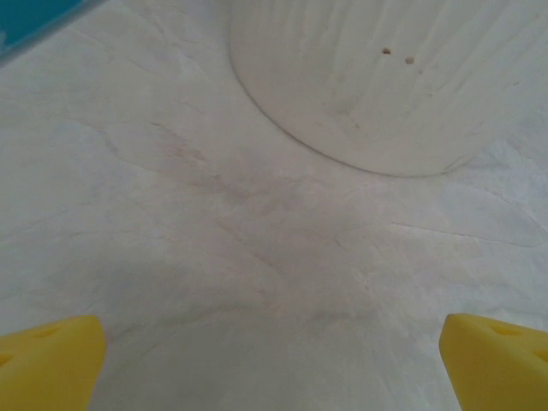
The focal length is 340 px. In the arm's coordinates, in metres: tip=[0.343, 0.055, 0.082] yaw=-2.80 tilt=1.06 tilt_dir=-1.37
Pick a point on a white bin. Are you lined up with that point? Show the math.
White bin: pixel (385, 86)
Spot straight below the gripper: (236, 366)
Gap right in the picture: about 0.053 m
Gap up in the picture: about 0.111 m
Picture right, in the arm's axes = (cos(yaw), sin(yaw)) = (cos(-2.80), sin(-2.80)) = (-0.942, -0.335)
Picture up, in the arm's axes = (-sin(yaw), cos(yaw)) = (0.335, -0.942)
Move = gap right * picture right + gap up * picture up = 0.053 * (-0.942, -0.335) + 0.111 * (0.335, -0.942) = (-0.013, -0.122) m
Target = tip + move = (0.343, 0.055) + (-0.013, -0.122) = (0.330, -0.067) m
Length of the move = sqrt((-0.013)^2 + (-0.122)^2) = 0.123 m
Lined up (within 0.02 m)? 0.123 >= 0.02, so no
